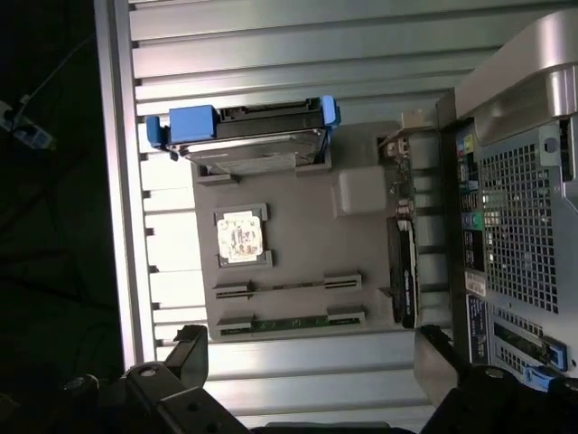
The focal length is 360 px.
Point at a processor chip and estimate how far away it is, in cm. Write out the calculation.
Location: (239, 234)
Edges: (237, 213), (242, 262)
Size in pixels = √((242 − 237)² + (262 − 213)²) = 49 px
Real size ≈ 4.8 cm
Distance = focal length × real size / size in pixels = 360 × 4.8 / 49 = 35.3 cm
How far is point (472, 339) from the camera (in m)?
0.343
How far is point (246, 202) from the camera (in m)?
0.359
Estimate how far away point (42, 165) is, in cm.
124.1
